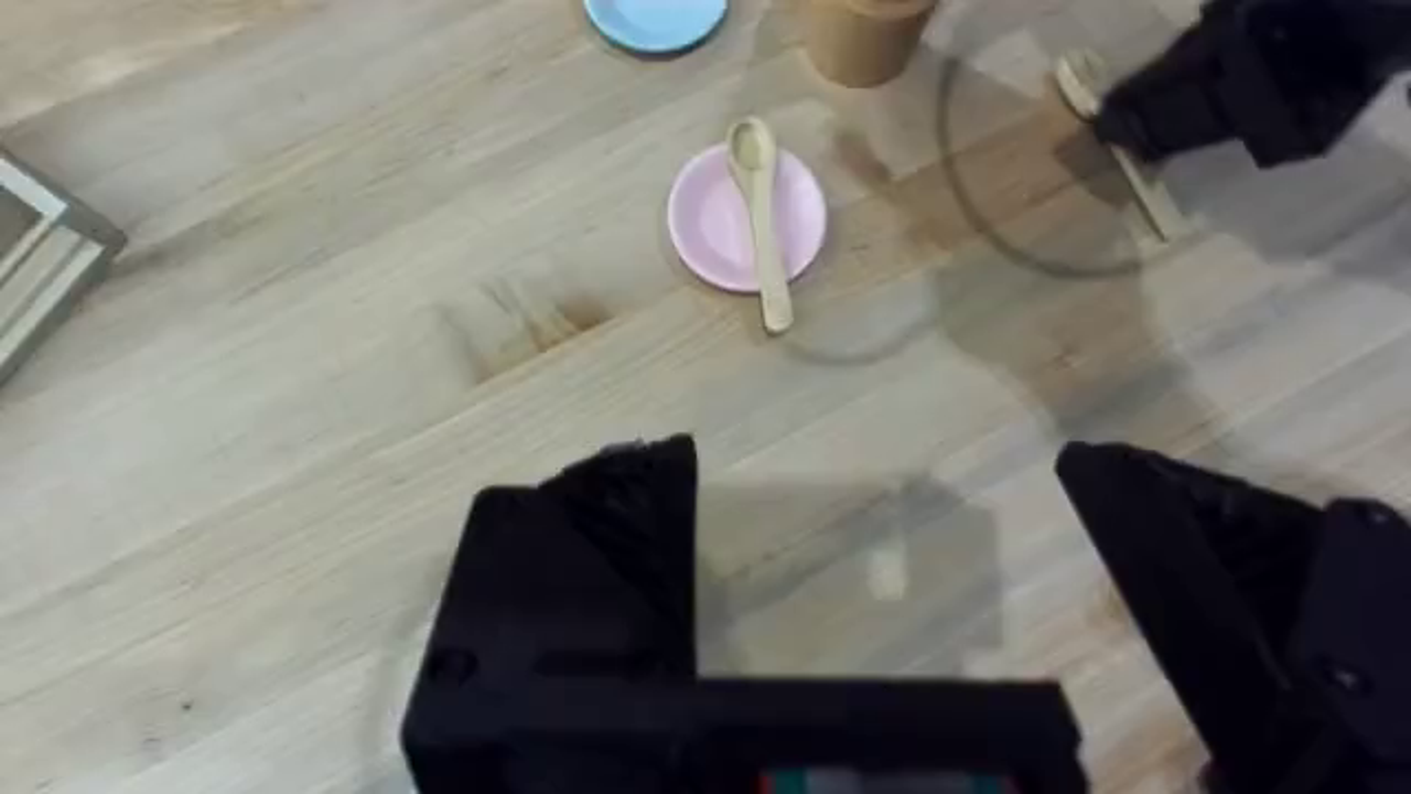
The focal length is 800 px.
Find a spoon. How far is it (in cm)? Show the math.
Position in the image: (752, 146)
Endpoints: (749, 120), (773, 335)
Size in pixels = sqrt((773 - 749)^2 + (335 - 120)^2) = 216 px
Physical size ≈ 11.1 cm
Depth = focal length * physical size / size in pixels = 800 * 11.1 / 216 = 41.1 cm
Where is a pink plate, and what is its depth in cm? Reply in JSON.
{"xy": [708, 217], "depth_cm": 40.7}
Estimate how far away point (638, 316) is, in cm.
40.2
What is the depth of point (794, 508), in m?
0.388
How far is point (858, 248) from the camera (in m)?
0.412
